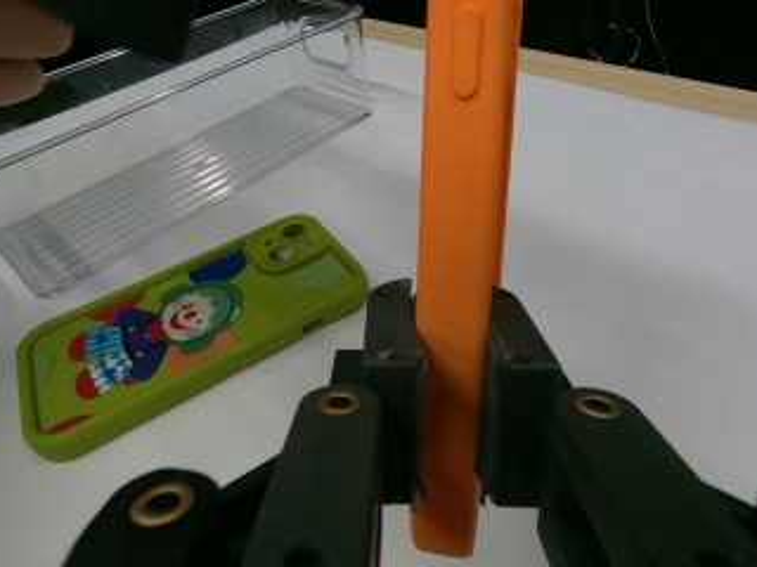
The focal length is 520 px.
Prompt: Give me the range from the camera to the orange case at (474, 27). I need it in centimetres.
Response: around 6.8 cm

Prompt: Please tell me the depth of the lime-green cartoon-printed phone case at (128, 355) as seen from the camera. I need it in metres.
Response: around 0.221 m

